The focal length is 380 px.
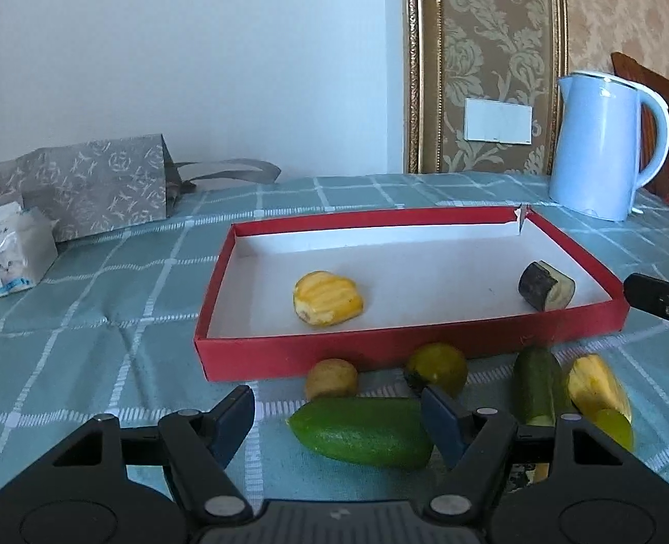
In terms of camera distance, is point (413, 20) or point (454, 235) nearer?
point (454, 235)

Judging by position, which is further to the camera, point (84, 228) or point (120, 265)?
point (84, 228)

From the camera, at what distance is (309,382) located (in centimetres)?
19.5

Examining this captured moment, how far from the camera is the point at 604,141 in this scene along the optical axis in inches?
18.17

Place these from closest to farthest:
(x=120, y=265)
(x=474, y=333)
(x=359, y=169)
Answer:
1. (x=474, y=333)
2. (x=120, y=265)
3. (x=359, y=169)

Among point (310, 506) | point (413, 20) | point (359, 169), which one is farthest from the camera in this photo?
point (359, 169)

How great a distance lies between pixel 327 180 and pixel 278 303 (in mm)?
370

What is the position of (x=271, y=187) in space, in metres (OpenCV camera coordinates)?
(-0.100, -0.135, 0.594)

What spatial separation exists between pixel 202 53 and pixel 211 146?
0.20 m

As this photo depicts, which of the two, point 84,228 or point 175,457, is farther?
point 84,228

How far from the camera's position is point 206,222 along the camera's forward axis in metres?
0.46

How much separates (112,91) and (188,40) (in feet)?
0.61

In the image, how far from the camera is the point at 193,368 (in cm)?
23.2

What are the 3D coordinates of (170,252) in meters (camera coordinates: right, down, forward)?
(-0.178, -0.023, 0.393)

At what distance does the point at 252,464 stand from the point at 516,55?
33.86 inches

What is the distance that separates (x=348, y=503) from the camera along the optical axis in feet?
0.19

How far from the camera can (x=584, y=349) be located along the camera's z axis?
0.763ft

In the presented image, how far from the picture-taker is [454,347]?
0.20 metres

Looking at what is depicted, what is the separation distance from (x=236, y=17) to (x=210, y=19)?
0.05 metres

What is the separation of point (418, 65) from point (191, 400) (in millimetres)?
678

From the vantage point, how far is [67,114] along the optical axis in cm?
62.1

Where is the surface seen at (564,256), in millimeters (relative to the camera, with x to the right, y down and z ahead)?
(220, -18, 322)

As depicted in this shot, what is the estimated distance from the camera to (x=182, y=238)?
0.43 metres
